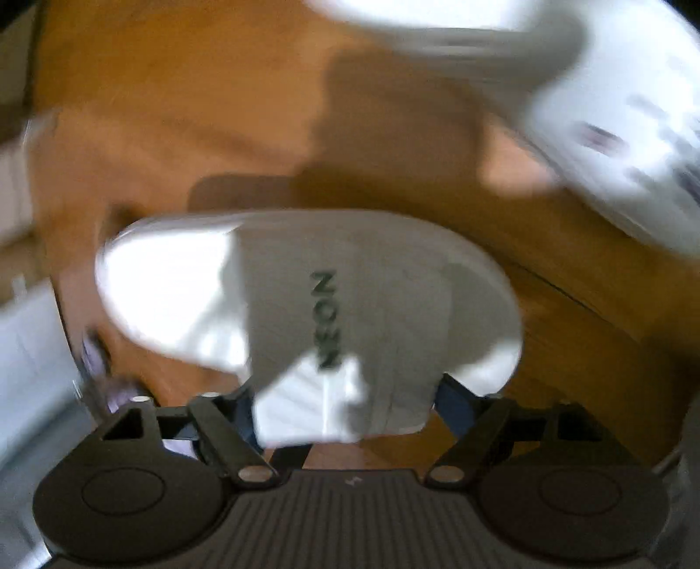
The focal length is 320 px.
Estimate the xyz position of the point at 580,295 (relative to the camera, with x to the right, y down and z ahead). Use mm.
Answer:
(154, -7, 183)

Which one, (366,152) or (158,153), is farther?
(158,153)

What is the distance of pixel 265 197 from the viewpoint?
0.27 metres

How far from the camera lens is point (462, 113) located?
16.9 cm

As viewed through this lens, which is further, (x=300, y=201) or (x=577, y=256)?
(x=300, y=201)

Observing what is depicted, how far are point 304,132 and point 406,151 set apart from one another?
82 millimetres

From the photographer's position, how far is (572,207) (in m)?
0.16

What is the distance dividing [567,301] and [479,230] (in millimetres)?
79

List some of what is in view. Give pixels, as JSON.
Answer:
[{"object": "white slide sandal", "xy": [332, 307]}]

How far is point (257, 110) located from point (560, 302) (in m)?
0.28

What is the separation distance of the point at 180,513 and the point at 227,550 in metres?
0.01

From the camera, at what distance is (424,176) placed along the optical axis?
0.661 feet

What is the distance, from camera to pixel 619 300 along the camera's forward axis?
0.17m

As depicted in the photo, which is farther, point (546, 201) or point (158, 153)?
point (158, 153)

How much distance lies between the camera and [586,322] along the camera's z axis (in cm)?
18.8

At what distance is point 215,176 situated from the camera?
284 millimetres

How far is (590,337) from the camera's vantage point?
0.19 m

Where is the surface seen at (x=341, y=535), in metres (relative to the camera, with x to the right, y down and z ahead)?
(-0.002, 0.036, 0.043)
